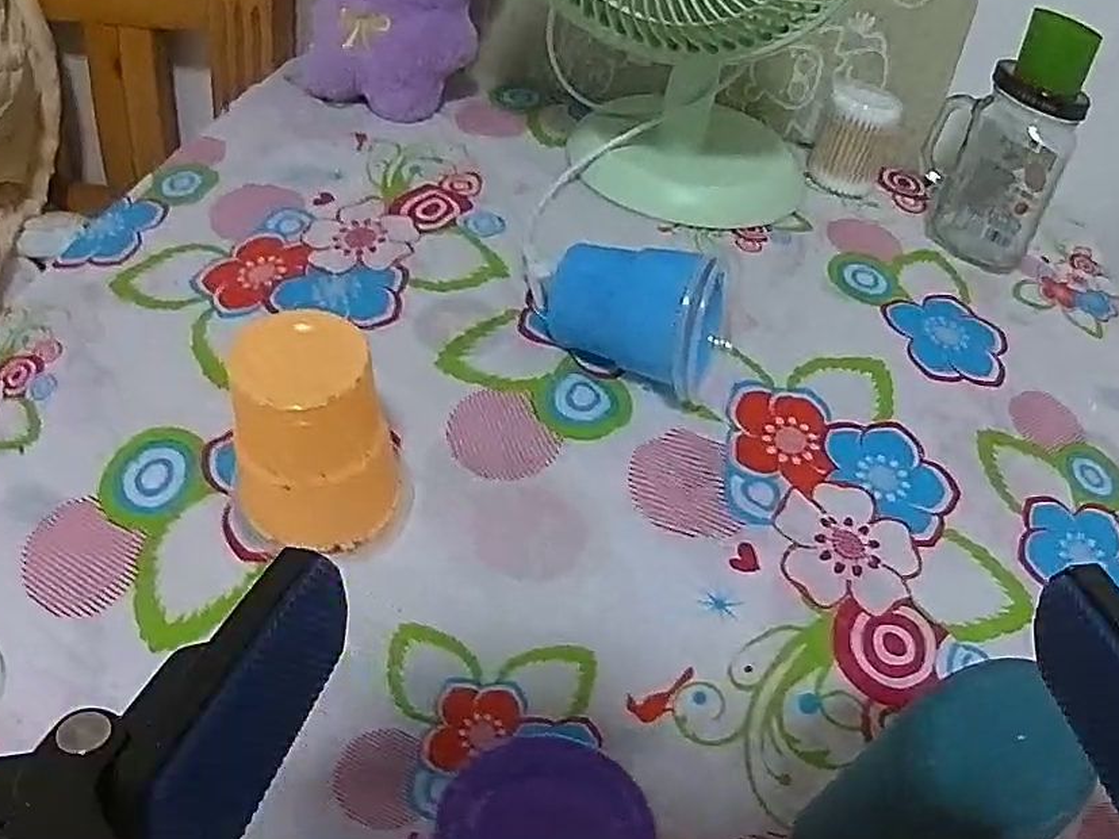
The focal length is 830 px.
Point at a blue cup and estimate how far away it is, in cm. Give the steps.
Pixel: (636, 309)
Endpoints: (605, 366), (656, 246)
Size in the image = sqrt((656 - 605)^2 + (366 - 246)^2) = 130 px
Real size ≈ 6.4 cm
Distance from the camera = focal length * real size / size in the image = 830 * 6.4 / 130 = 40.9 cm
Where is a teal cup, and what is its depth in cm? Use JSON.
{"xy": [947, 796], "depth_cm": 16.8}
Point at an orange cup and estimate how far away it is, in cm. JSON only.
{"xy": [311, 428], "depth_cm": 26.5}
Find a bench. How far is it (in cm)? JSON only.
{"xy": [541, 537], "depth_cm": 33.6}
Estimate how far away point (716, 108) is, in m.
0.658
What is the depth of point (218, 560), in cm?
28.6
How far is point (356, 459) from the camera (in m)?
0.286
